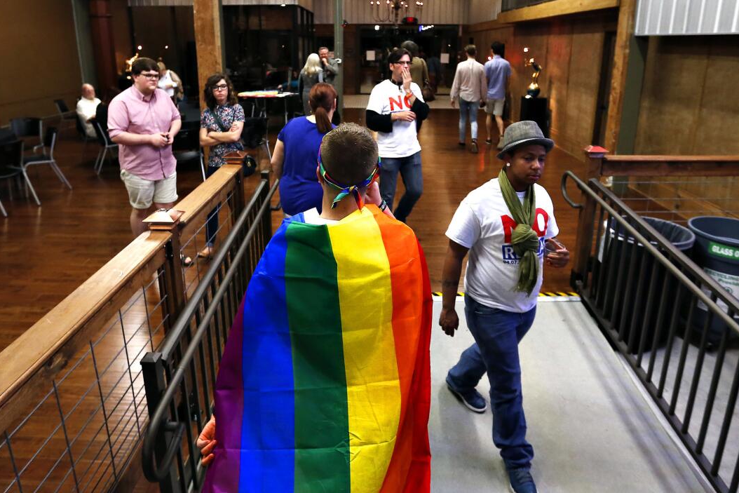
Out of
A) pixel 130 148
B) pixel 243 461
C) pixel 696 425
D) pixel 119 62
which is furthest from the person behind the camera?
pixel 119 62

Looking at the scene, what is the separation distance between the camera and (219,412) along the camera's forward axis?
1.68 meters

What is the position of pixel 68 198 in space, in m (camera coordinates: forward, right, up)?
(7.08, -3.53, 0.57)

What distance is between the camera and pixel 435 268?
4.72m

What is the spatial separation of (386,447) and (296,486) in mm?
264

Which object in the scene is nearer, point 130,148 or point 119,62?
point 130,148

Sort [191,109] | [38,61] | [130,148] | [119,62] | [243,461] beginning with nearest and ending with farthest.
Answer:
1. [243,461]
2. [130,148]
3. [191,109]
4. [38,61]
5. [119,62]

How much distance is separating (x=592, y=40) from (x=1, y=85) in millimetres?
10598

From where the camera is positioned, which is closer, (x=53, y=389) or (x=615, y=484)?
(x=53, y=389)

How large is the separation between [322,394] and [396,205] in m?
4.88

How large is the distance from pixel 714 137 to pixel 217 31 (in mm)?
5300

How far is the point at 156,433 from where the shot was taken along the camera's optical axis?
1.52 m

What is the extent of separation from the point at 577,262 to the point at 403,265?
2.82 meters

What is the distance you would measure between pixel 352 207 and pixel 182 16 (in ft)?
50.5

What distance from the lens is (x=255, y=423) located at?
1.66m

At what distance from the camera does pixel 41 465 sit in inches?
106

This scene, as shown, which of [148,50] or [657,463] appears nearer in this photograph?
[657,463]

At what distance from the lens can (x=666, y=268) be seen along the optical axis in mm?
2732

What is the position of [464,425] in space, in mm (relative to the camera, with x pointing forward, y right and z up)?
(2849, 450, -847)

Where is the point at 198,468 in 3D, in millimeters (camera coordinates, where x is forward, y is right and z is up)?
(2329, -659, -856)

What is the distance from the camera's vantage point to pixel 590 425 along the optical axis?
9.41 feet

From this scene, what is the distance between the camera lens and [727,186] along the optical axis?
551 cm

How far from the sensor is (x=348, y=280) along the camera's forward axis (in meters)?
1.62
